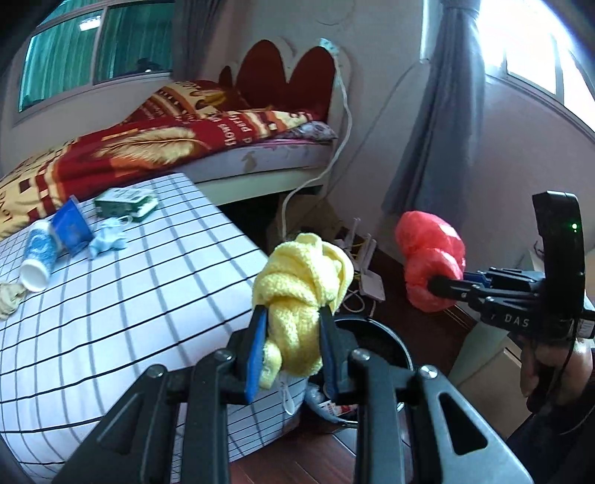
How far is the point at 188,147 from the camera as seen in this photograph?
54.3 cm

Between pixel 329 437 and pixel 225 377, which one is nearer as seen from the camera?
pixel 225 377

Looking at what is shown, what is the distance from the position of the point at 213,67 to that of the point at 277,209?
161.7 cm

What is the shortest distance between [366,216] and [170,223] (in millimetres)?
866

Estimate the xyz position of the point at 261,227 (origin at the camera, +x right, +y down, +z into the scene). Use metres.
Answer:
(-0.146, -0.127, 1.103)

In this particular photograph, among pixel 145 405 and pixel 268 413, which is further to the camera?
pixel 268 413

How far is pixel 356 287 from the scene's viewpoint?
2.859 ft

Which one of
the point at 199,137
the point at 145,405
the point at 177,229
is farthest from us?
the point at 199,137

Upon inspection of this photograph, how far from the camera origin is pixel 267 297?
4.47 inches

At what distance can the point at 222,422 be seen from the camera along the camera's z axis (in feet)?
0.16

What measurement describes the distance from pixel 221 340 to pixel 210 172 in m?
0.61

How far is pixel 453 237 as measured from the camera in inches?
7.09

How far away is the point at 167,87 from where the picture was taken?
1.13m

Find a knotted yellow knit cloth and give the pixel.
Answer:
(301,283)

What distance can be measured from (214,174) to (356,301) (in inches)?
26.46

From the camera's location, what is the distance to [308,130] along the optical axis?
809 millimetres

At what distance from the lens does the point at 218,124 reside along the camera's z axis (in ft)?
2.00

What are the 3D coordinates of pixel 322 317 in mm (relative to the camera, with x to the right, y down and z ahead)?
(15, 30, 102)
